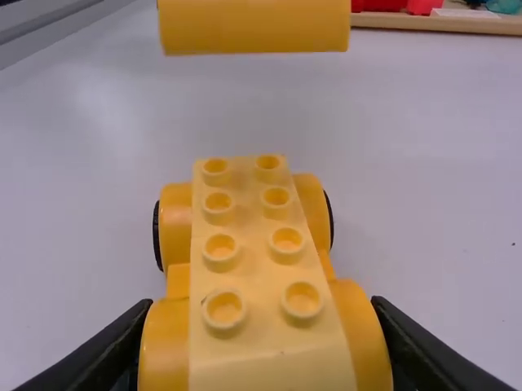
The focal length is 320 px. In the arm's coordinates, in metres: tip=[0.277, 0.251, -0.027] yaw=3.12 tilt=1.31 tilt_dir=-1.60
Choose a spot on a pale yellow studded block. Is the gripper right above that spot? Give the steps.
Pale yellow studded block: pixel (267, 330)
Spot straight below the gripper: (264, 316)
Error right in the image ≈ 0.000 m
Error up in the image ≈ -0.018 m
Image right, in the arm's axes = (cos(yaw), sin(yaw)) = (cos(3.12), sin(3.12)) = (-1.000, 0.022)
Image up, in the arm's axes = (-sin(yaw), cos(yaw)) = (-0.022, -1.000)
Move = error right × image right + error up × image up = 0.000 × (-1.000, 0.022) + (-0.018) × (-0.022, -1.000) = (0.000, 0.018) m
Target = tip + move = (0.277, 0.251) + (0.000, 0.018) = (0.277, 0.269) m
Distance to move = √(0.000² + 0.018²) = 0.018 m
Lined up (within 0.02 m)? 0.018 < 0.02, so yes
